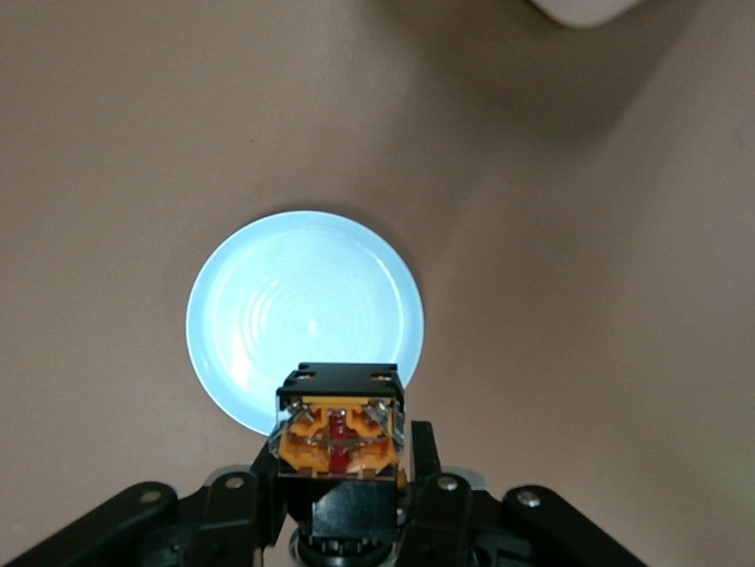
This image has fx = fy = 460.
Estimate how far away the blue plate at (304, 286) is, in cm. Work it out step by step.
Actual size ≈ 18.5 cm
Opposite edges: (190, 353), (411, 274)
Apparent size = √((411 − 190)² + (353 − 274)²) = 235 px
Distance = focal length × actual size / apparent size = 460 × 18.5 / 235 = 36.2 cm
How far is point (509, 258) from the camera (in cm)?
39.2
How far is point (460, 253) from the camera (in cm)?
38.6
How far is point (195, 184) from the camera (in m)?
0.355
